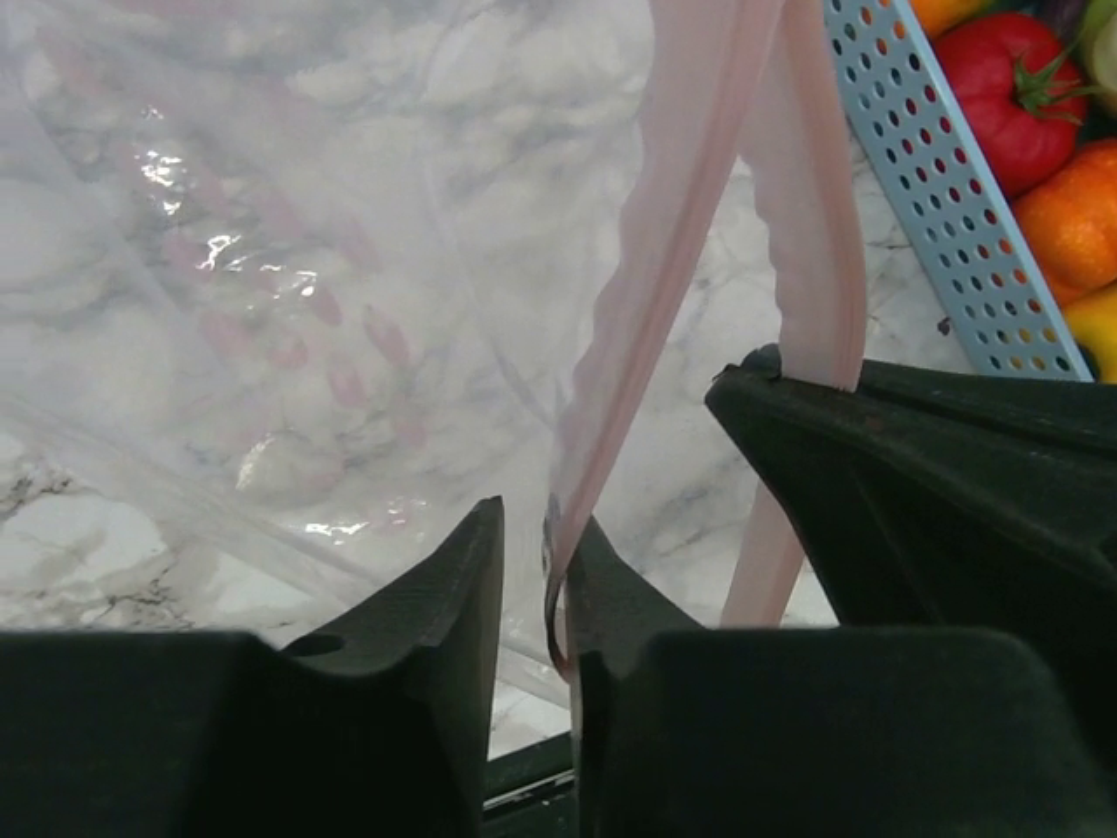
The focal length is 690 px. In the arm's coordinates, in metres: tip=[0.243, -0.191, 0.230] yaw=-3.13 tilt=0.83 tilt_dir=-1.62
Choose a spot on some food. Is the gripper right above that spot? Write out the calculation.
Food: at (1014, 79)
Going straight down, the gripper lands at: (525, 442)
Offset right in the image ≈ 0.214 m
Offset up in the image ≈ 0.163 m
Image right, in the arm's axes = (cos(yaw), sin(yaw)) = (cos(-3.13), sin(-3.13)) = (-1.000, -0.012)
Image up, in the arm's axes = (-sin(yaw), cos(yaw)) = (0.012, -1.000)
Move = offset right × image right + offset up × image up = 0.214 × (-1.000, -0.012) + 0.163 × (0.012, -1.000) = (-0.212, -0.166) m
Target = tip + move = (0.243, -0.191) + (-0.212, -0.166) = (0.031, -0.357) m
Distance to move = √((-0.212)² + (-0.166)²) = 0.269 m
Lined up (within 0.02 m)? 0.269 ≥ 0.02, so no
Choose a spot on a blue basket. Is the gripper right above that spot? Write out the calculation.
Blue basket: at (948, 201)
Going straight down, the gripper lands at: (525, 442)
Offset right in the image ≈ 0.197 m
Offset up in the image ≈ 0.116 m
Image right, in the arm's axes = (cos(yaw), sin(yaw)) = (cos(-3.13), sin(-3.13)) = (-1.000, -0.012)
Image up, in the arm's axes = (-sin(yaw), cos(yaw)) = (0.012, -1.000)
Move = offset right × image right + offset up × image up = 0.197 × (-1.000, -0.012) + 0.116 × (0.012, -1.000) = (-0.196, -0.118) m
Target = tip + move = (0.243, -0.191) + (-0.196, -0.118) = (0.047, -0.309) m
Distance to move = √((-0.196)² + (-0.118)²) = 0.229 m
Lined up (within 0.02 m)? 0.229 ≥ 0.02, so no
